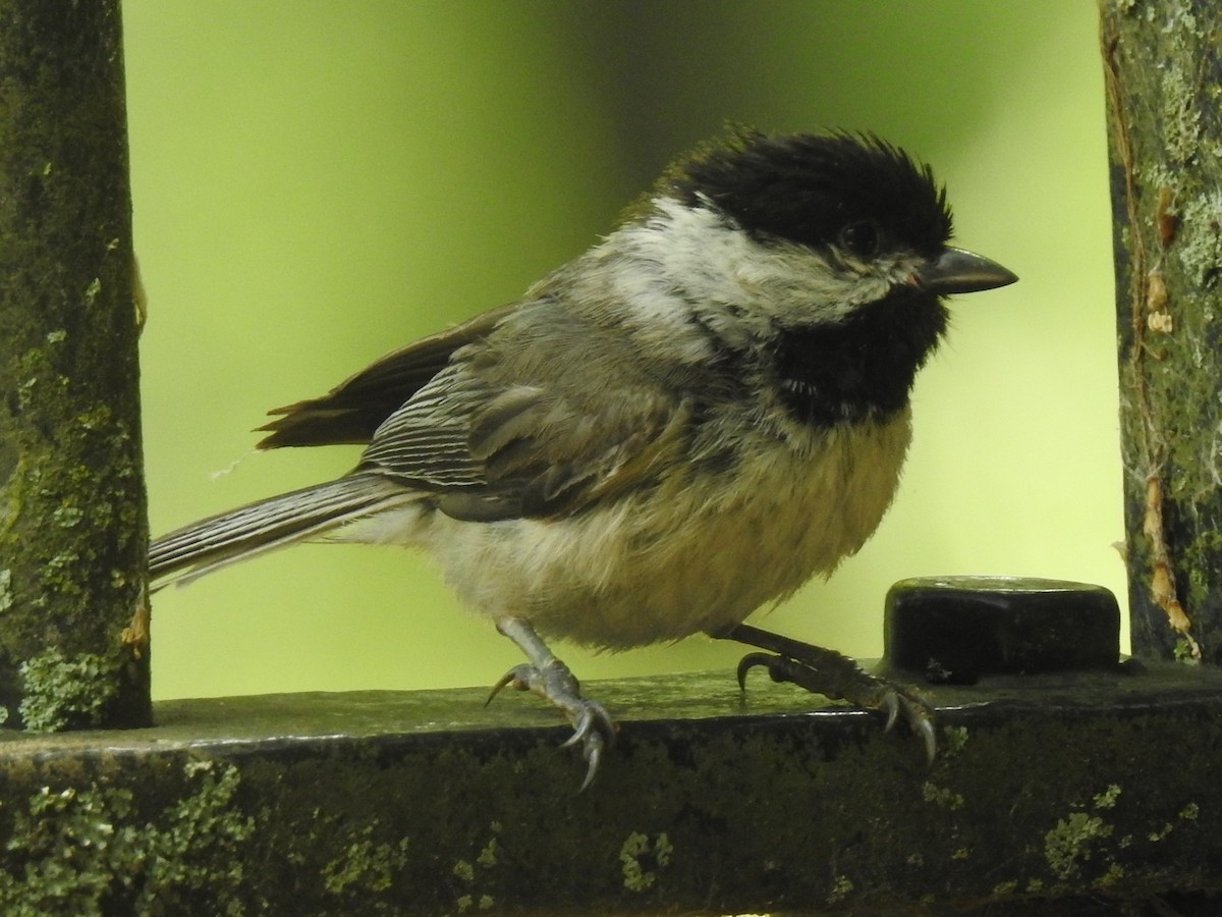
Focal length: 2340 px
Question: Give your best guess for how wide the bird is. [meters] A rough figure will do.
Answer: 0.07 meters

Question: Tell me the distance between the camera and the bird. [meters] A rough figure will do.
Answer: 0.27 meters

